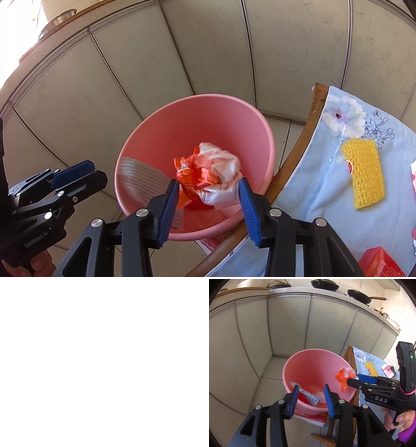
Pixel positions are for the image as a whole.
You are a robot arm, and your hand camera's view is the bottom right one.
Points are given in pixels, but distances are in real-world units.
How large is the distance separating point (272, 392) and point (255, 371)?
0.234 m

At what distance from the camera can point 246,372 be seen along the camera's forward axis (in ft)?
1.362

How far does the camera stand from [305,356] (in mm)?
292

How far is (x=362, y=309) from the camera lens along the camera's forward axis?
1.499ft

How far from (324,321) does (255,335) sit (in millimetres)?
572

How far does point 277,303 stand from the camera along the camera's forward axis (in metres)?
0.460

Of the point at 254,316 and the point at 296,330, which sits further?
the point at 296,330

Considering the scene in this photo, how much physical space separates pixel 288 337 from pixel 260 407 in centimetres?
75.4

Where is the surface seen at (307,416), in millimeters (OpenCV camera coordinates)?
(-20, 239, 335)

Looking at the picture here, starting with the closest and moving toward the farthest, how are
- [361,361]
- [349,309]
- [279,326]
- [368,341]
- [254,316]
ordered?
1. [361,361]
2. [254,316]
3. [349,309]
4. [279,326]
5. [368,341]

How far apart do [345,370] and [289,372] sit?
6.27 inches

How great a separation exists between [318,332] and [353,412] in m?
0.714

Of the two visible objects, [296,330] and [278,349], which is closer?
[296,330]

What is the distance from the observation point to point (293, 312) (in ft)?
1.785

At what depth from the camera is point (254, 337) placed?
0.452m

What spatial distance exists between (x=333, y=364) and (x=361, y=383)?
7.20 inches

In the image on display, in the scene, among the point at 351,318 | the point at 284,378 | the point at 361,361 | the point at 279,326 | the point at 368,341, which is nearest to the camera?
the point at 284,378

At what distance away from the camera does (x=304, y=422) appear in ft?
1.622

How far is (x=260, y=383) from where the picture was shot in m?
0.633

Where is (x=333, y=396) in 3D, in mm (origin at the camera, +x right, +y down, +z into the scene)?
(26, 36, 91)

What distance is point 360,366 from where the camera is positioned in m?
0.290

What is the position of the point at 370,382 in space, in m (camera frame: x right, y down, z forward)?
(0.147, 0.040, 0.158)

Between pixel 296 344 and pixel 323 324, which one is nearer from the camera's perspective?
pixel 323 324
